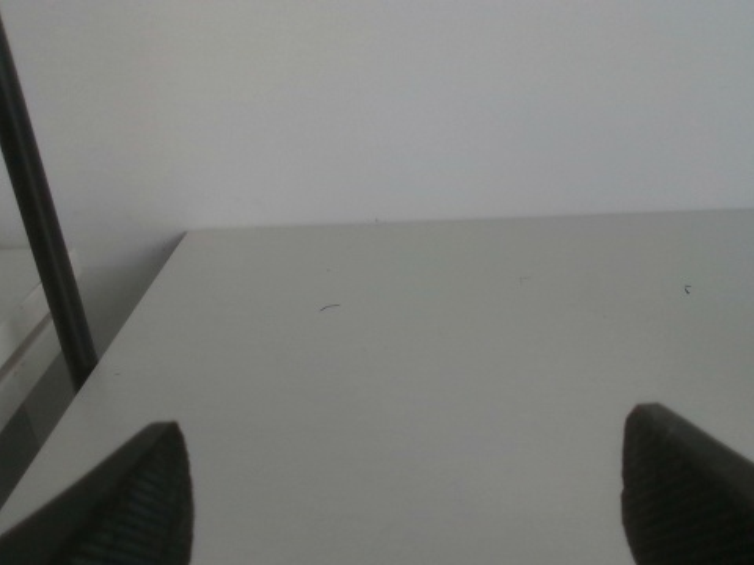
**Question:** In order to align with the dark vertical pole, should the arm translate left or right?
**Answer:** That's left.

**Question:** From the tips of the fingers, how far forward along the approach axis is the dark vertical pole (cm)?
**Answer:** Still 29.3 cm.

